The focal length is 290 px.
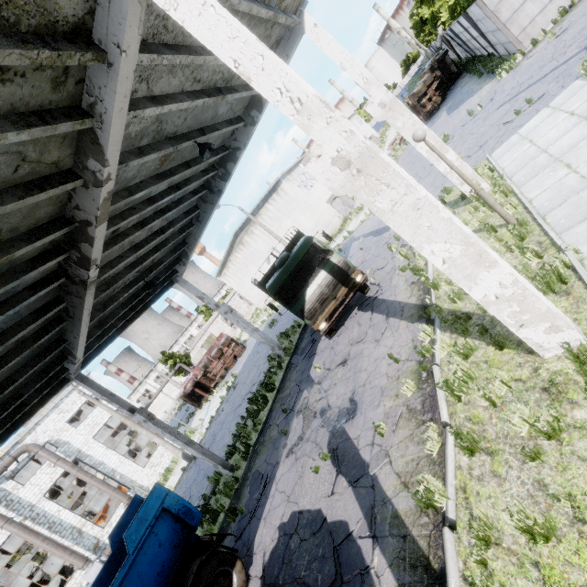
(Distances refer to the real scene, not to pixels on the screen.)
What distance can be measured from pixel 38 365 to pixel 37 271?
4.50 metres

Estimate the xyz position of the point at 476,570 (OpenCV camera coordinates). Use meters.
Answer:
(2.32, 3.52, 3.73)

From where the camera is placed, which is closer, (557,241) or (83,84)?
(83,84)

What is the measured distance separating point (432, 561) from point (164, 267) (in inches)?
573

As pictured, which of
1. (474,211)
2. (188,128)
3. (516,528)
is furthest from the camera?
(474,211)

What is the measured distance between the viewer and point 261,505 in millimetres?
9039

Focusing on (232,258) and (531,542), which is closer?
(531,542)

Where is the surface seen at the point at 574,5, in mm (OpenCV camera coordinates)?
(13477, -13828, 14070)

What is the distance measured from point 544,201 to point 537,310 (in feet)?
14.7

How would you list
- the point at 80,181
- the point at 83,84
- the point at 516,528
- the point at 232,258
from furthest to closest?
the point at 232,258
the point at 80,181
the point at 83,84
the point at 516,528

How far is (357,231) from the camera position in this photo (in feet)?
75.3

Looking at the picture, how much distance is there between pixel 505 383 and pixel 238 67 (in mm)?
6036

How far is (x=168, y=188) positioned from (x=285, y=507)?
10.3 metres

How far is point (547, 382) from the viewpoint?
444 cm

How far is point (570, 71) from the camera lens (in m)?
10.1

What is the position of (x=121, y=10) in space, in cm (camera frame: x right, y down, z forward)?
(-212, -348, 361)

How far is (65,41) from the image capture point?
11.7 ft

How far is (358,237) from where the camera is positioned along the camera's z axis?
70.4 ft

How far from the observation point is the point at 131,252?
10258 mm

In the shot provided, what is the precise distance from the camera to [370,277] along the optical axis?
13656 mm

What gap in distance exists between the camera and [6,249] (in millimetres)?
5199

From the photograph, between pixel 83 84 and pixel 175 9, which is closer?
pixel 175 9

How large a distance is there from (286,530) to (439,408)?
5057mm
